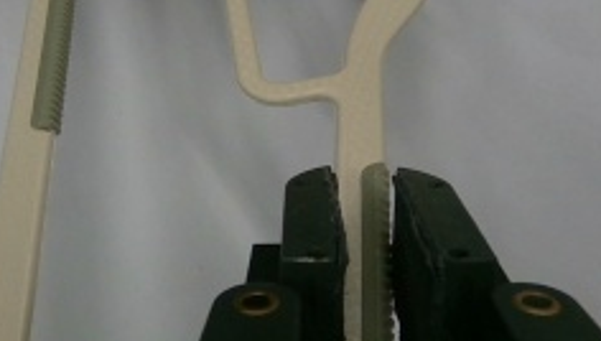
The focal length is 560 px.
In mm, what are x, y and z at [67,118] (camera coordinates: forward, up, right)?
(187, 17, -78)

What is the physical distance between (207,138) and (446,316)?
0.126 meters

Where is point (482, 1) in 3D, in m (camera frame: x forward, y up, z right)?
(0.210, 0.064, 0.069)

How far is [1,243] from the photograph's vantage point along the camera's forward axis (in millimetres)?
97

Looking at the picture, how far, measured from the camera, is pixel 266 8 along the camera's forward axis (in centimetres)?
20.7

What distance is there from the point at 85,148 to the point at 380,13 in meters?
0.107

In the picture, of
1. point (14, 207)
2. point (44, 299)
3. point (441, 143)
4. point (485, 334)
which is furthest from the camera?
point (441, 143)

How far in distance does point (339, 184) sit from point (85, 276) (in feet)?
0.329

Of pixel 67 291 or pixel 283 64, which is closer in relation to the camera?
pixel 67 291

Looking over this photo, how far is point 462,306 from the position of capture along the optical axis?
0.232ft

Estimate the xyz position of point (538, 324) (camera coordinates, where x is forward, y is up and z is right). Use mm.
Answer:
(62, -18, 27)

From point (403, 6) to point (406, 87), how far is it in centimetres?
6.1

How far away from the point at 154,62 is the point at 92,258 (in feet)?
0.238

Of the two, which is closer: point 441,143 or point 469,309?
point 469,309

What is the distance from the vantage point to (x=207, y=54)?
0.199 metres

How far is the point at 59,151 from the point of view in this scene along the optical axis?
0.595 ft

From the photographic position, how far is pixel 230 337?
0.201 feet

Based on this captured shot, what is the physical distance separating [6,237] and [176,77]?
107mm

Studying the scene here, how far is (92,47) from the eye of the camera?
0.200 metres

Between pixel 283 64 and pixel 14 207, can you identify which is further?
pixel 283 64

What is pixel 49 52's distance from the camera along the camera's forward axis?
12.4cm

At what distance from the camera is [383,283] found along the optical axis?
87mm

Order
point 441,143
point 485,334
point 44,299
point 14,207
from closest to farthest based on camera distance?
1. point 485,334
2. point 14,207
3. point 44,299
4. point 441,143
